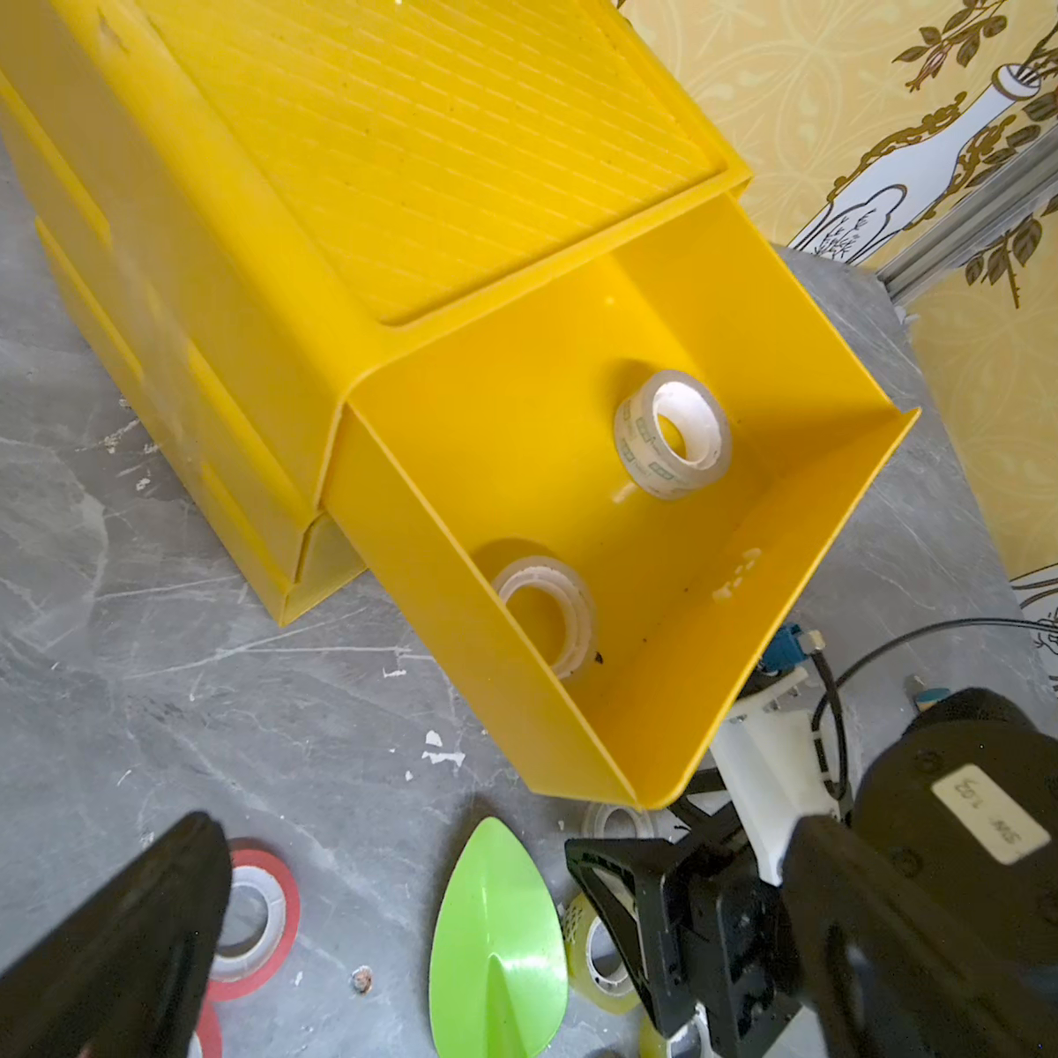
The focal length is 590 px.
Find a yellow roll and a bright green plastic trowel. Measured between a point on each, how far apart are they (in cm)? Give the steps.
Yellow roll: pixel (608, 989), depth: about 29.7 cm
Bright green plastic trowel: pixel (496, 957), depth: about 29.2 cm
Offset in the image plane: about 5.9 cm
Depth offset = 29.7 - 29.2 = 0.5 cm
Total distance = sqrt(offset in the image plane^2 + depth offset^2) = sqrt(5.9^2 + 0.5^2) = 5.9 cm
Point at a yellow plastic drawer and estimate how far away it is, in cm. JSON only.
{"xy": [479, 475], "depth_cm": 21.2}
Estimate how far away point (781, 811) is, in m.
0.187
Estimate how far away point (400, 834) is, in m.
0.300
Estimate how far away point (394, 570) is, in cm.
16.4
